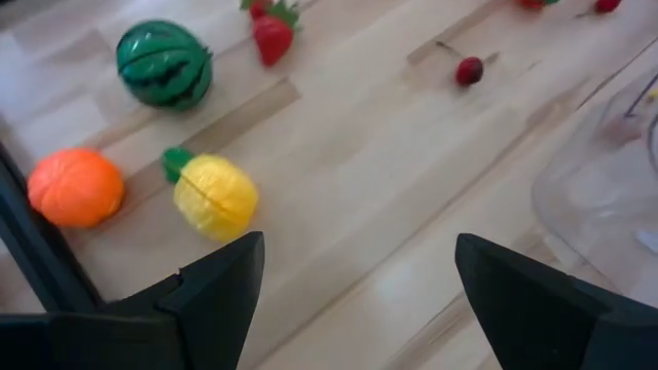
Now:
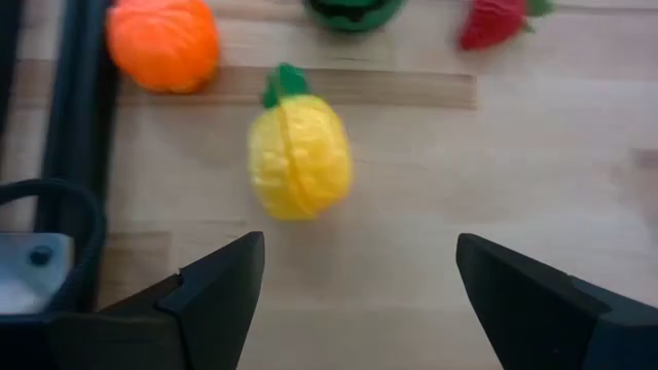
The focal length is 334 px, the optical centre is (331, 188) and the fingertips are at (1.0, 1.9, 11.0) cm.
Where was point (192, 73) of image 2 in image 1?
[111, 195]
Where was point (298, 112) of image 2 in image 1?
[194, 172]
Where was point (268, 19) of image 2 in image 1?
[134, 130]
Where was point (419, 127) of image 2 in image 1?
[276, 129]
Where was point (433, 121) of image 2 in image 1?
[281, 120]
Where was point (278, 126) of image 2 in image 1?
[189, 187]
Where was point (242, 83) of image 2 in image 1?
[146, 180]
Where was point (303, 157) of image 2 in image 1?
[215, 194]
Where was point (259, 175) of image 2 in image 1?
[198, 222]
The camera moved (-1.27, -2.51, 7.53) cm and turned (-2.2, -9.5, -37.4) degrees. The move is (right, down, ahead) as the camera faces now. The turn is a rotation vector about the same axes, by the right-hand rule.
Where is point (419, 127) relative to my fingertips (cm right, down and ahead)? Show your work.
Same point in image 1: (276, 129)
Lens distortion: small
With the camera's turn undone = (276, 129) rotated by (2.2, 9.5, 37.4) degrees = (379, 113)
Disparity in x = 379 - 419 = -40 px
Pixels from centre = 379 - 331 = 48 px
Depth = (focal length * move right - pixels from centre * move ahead) / disparity = (334 * (-1.27) - 48 * 7.53) / (-40) = (-424.18 - 361.44) / (-40) = -785.62 / (-40) = 19.6 cm
Right of the camera = (x - centre x) * depth / focal length = (419 - 331) * 19.6 / 334 = 5.2 cm
Down from the camera = (y - centre y) * depth / focal length = (127 - 188) * 19.6 / 334 = -3.6 cm
Offset = (right, down, depth) - fingertips = (5.2, -3.6, 19.6) - (1.0, 1.9, 11.0) = (4.2, -5.5, 8.6) cm
Is that point where the fingertips would close? no
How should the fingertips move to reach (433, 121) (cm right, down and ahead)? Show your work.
Same point in image 1: (281, 120)
Lens distortion: small
With the camera's turn undone = (281, 120) rotated by (2.2, 9.5, 37.4) degrees = (389, 108)
Disparity in x = 389 - 433 = -44 px
Pixels from centre = 389 - 331 = 58 px
Depth = (focal length * move right - pixels from centre * move ahead) / disparity = (334 * (-1.27) - 58 * 7.53) / (-44) = (-424.18 - 436.74) / (-44) = -860.92 / (-44) = 19.6 cm
Right of the camera = (x - centre x) * depth / focal length = (433 - 331) * 19.6 / 334 = 6.0 cm
Down from the camera = (y - centre y) * depth / focal length = (121 - 188) * 19.6 / 334 = -3.9 cm
Offset = (right, down, depth) - fingertips = (6.0, -3.9, 19.6) - (1.0, 1.9, 11.0) = (5.0, -5.8, 8.6) cm
Is that point where the fingertips would close? no
